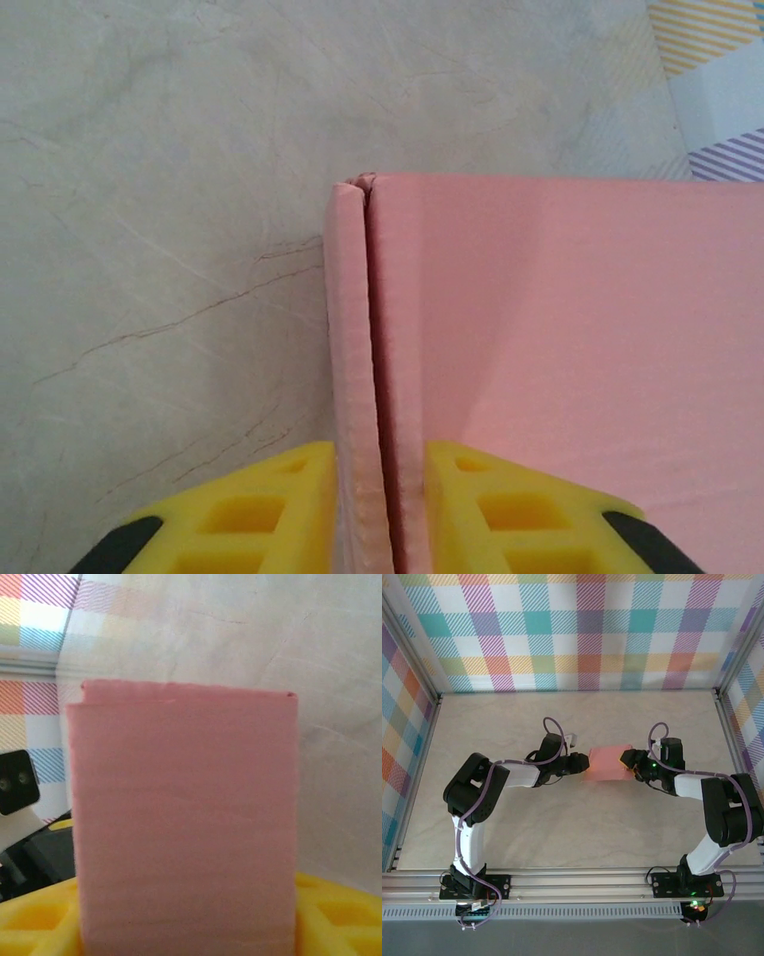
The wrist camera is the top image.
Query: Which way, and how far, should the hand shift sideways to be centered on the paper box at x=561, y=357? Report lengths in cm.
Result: Right: 5 cm.
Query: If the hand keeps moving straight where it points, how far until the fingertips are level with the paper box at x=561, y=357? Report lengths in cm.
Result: Approximately 3 cm.
